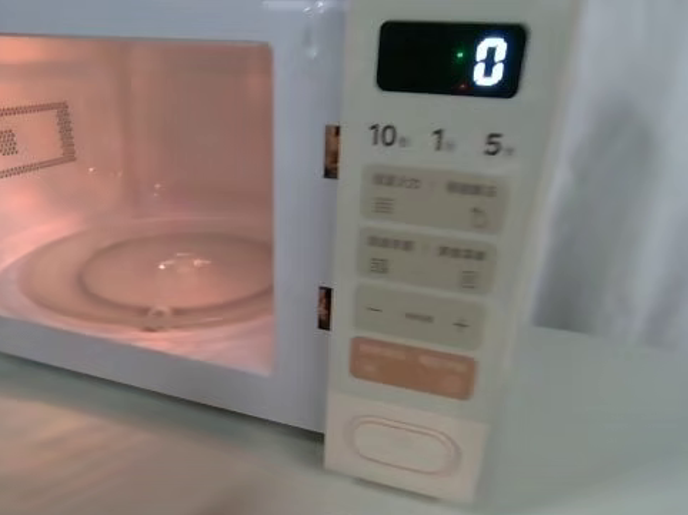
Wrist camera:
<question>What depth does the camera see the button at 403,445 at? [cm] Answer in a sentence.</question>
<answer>Measured from the camera, the button at 403,445 is 28.5 centimetres away.</answer>
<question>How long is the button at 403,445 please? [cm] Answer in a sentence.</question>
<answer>The actual length of the button at 403,445 is close to 5.5 centimetres.</answer>
